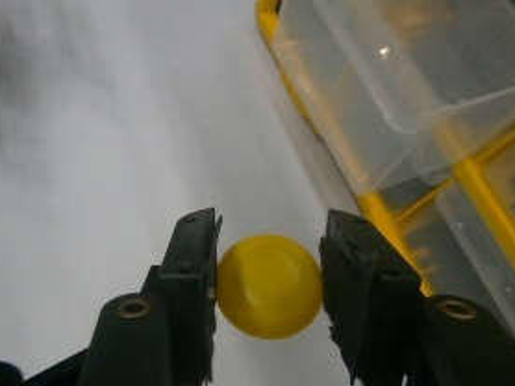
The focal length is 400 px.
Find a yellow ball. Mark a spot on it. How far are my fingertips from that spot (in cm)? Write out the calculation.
Where the fingertips would meet: at (262, 253), depth ≈ 11.2 cm
Yellow ball: at (269, 284), depth ≈ 8.6 cm
Ahead = object depth − fingertip depth = 8.6 − 11.2 = -2.6 cm
Right of the fingertips ≈ -0.1 cm
Down from the fingertips ≈ 0.5 cm
Straight-line distance = √(ahead² + right² + down²) = √((-2.6)² + (-0.1)² + 0.5²) = 2.6 cm
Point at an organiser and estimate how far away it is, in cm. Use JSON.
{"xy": [488, 186], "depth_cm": 23.0}
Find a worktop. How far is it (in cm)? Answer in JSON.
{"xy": [71, 167], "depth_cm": 32.6}
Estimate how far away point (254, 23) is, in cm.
42.1
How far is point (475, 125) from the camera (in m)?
0.18
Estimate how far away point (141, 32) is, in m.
0.39
